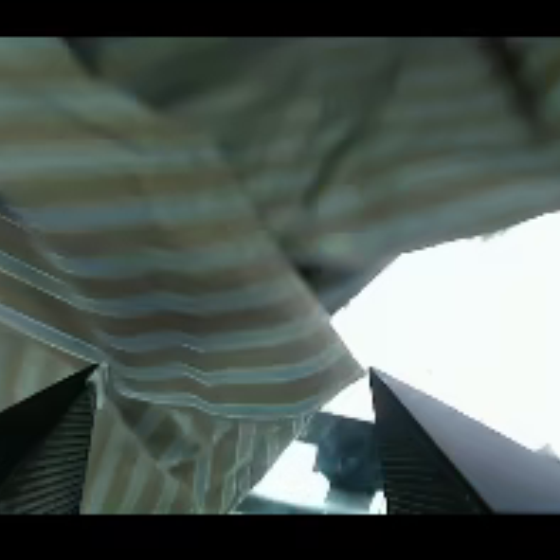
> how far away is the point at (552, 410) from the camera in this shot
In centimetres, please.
Roughly 25.1 cm
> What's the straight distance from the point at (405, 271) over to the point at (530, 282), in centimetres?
Roughly 4.4 cm
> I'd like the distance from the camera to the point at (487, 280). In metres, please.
Roughly 0.244 m
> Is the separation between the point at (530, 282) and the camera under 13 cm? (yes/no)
No
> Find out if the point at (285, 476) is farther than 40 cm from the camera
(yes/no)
No
